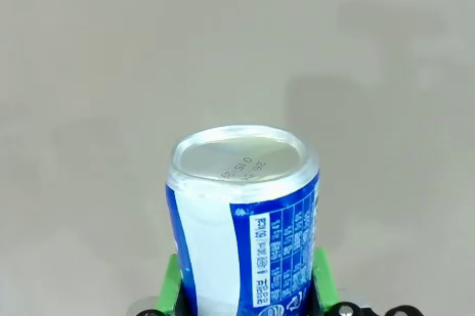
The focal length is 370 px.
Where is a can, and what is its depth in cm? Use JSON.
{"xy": [243, 183], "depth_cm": 9.3}
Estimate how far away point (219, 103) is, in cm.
27.6
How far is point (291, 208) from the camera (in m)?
0.095
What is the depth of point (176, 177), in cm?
10.0
